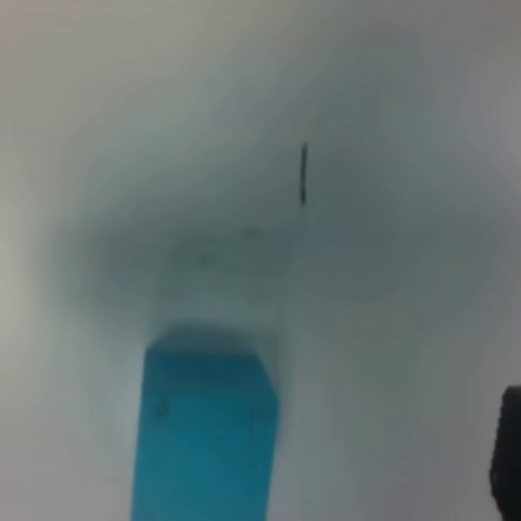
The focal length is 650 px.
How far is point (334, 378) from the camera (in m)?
0.221
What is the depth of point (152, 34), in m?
0.203
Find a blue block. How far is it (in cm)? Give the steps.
Location: (207, 430)
Edges: (139, 433), (275, 442)
Span in the image = √((275 − 139)² + (442 − 433)²) = 136 px
Real span ≈ 3.8 cm
Distance from the camera = focal length × real span / span in the image = 650 × 3.8 / 136 = 18.2 cm
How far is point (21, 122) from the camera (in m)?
0.204
